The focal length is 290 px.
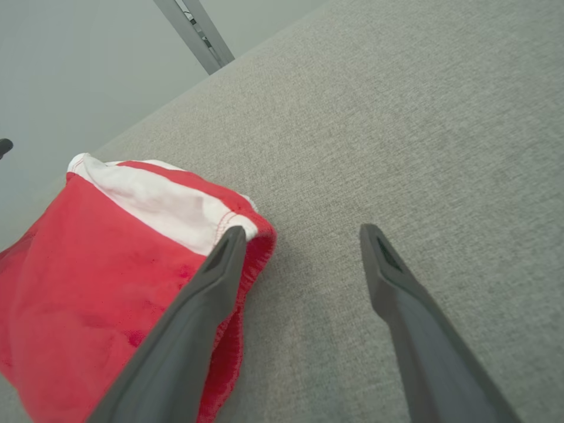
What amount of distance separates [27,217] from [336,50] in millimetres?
439

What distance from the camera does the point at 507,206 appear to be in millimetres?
116

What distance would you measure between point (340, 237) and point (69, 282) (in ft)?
0.59

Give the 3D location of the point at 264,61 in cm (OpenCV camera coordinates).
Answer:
(-1.8, -15.5, 29.9)

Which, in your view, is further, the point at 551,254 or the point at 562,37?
the point at 562,37

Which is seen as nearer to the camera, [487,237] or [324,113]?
[487,237]

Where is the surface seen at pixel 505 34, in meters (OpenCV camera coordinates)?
(0.135, -0.108, 0.165)

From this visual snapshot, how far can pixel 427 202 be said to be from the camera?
131mm

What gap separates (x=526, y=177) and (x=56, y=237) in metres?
0.30

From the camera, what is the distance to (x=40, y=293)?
19.4 cm

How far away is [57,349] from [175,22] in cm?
69.3

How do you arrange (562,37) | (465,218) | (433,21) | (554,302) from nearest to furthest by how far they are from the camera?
1. (554,302)
2. (465,218)
3. (562,37)
4. (433,21)

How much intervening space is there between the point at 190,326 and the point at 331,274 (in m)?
0.08

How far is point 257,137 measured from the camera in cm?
21.7

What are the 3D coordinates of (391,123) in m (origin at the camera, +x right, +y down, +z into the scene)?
(0.064, -0.051, 0.165)

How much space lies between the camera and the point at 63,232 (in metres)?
0.22

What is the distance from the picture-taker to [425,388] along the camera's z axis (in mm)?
57

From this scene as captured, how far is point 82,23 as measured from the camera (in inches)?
23.86

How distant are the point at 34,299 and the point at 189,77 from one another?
0.66 metres

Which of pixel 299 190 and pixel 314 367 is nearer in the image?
pixel 314 367

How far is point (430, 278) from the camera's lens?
11.6cm

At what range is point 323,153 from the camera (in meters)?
0.18

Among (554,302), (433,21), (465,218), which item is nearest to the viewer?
(554,302)
